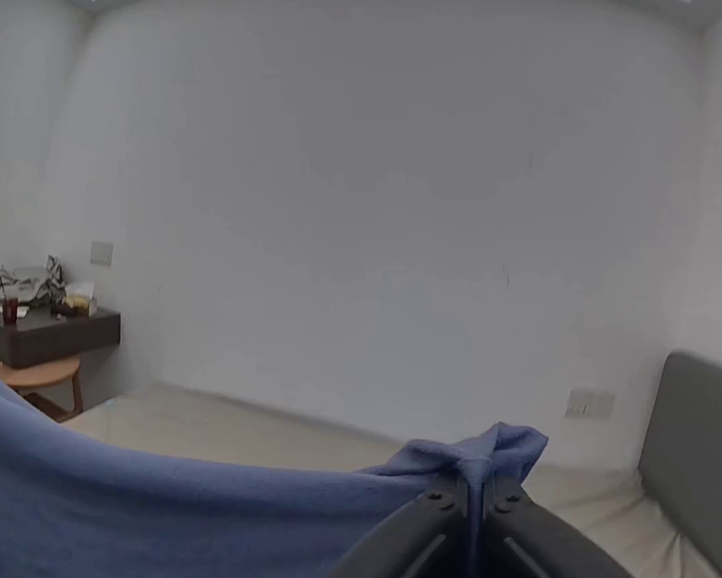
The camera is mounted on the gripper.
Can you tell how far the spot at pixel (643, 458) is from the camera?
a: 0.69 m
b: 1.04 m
b
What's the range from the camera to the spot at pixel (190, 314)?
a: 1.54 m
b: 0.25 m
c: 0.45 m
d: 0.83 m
a
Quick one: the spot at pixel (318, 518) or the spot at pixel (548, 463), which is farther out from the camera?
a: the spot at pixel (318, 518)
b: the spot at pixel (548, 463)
b
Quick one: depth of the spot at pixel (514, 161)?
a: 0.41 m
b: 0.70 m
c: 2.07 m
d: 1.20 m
d
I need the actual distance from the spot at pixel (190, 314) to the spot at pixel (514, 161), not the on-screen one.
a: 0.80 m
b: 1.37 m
b
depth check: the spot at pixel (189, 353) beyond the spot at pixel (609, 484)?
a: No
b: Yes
b
